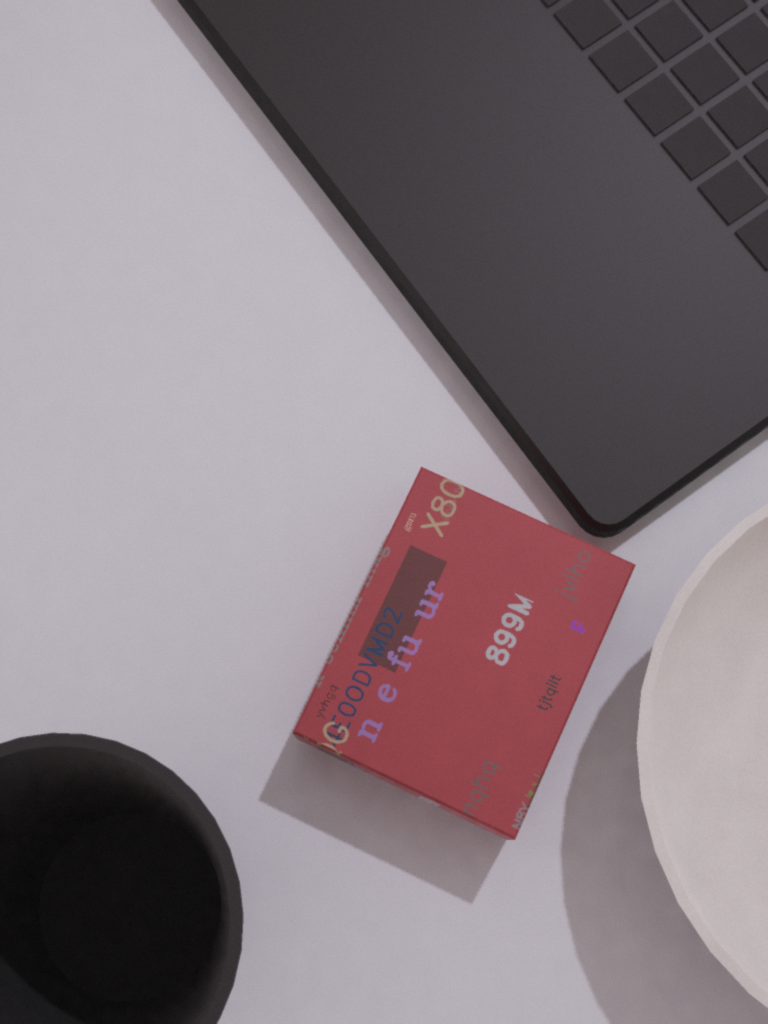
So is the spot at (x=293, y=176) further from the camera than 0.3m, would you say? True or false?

true

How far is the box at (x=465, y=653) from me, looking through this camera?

approx. 0.400m

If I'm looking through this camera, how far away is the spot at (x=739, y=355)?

approx. 0.437m

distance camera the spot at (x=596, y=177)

approx. 0.450m

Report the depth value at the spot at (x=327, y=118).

approx. 0.454m

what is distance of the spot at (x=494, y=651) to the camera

approx. 0.400m

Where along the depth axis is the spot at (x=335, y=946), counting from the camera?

approx. 0.407m

